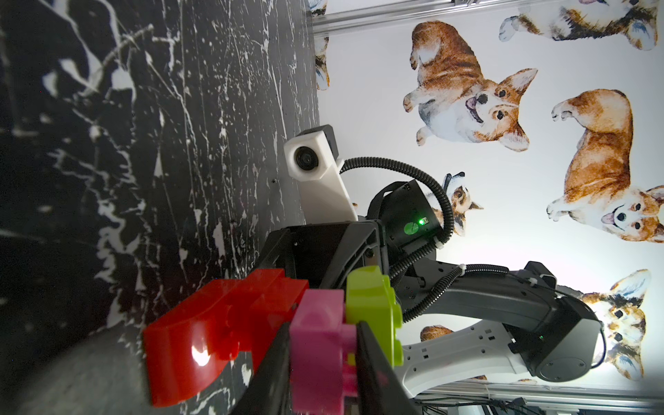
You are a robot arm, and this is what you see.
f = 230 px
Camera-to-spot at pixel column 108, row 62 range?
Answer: I'd estimate 3.2 inches.
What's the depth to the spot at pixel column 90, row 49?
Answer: Maybe 3.0 inches.
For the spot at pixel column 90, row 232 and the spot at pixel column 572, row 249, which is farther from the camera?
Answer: The spot at pixel column 572, row 249 is farther.
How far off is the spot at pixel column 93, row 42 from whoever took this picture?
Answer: I'd estimate 3.1 inches.
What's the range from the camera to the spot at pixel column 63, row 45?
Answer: Approximately 2.7 inches.
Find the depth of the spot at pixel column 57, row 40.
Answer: That's 2.7 inches.
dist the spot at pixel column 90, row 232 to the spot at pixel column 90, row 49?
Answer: Roughly 2.2 inches in a straight line.
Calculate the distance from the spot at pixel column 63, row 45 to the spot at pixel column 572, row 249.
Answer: Around 39.8 inches, point to point.
